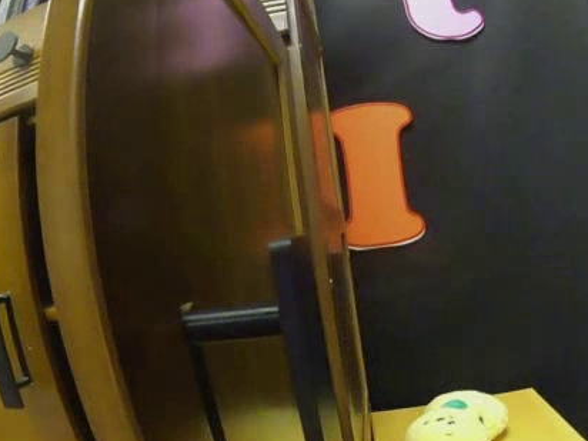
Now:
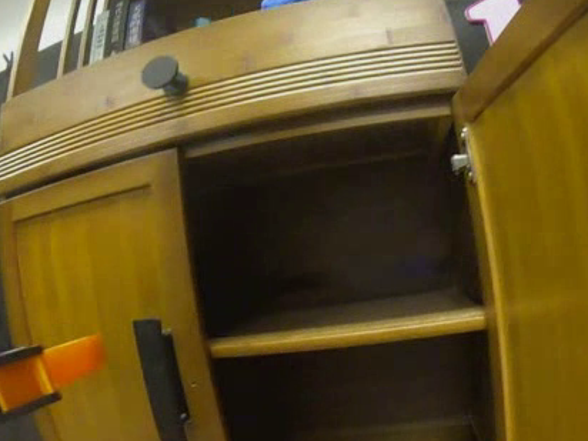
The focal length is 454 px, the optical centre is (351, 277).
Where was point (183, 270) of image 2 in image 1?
[18, 235]
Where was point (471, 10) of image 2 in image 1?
out of view
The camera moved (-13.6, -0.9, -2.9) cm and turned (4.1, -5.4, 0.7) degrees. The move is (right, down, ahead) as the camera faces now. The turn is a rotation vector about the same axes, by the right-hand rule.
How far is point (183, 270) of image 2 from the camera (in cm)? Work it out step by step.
In image 1: (18, 235)
Lens distortion: too large to triangulate
Depth by eye ≈ 43.3 cm
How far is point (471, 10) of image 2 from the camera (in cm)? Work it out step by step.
In image 1: out of view, so can't triangulate
Depth by eye ≈ 91.5 cm
